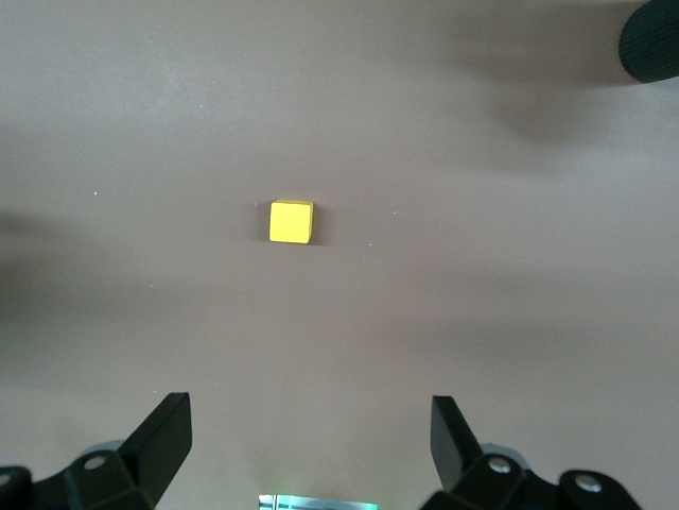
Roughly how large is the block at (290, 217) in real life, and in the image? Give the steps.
True size: about 5.2 cm
Edge pixels: (289, 242), (292, 201)
Apparent size = sqrt((292 - 289)^2 + (242 - 201)^2) = 41 px
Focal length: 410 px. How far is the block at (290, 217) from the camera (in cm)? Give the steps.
Depth = focal length * true size / apparent size = 410 * 5.2 / 41 = 52.0 cm
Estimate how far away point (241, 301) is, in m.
0.597
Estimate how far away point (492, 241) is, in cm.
57.2
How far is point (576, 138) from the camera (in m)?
0.539
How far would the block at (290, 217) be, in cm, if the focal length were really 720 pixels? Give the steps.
Depth = focal length * true size / apparent size = 720 * 5.2 / 41 = 91.3 cm
